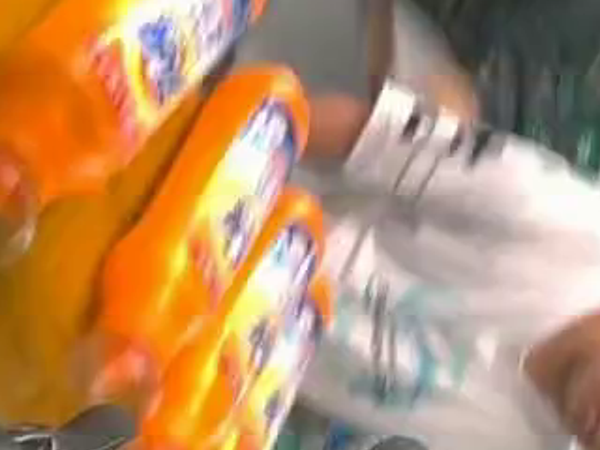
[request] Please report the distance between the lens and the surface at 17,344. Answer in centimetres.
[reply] 46.0 centimetres, roughly.
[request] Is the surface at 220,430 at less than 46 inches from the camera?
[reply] yes
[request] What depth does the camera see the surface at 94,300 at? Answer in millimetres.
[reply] The camera is 524 millimetres from the surface at 94,300.
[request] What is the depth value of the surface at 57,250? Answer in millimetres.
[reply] Close to 484 millimetres.
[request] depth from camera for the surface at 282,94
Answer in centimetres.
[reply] It's 59.6 centimetres away.
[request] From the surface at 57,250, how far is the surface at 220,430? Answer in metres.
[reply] 0.190 metres
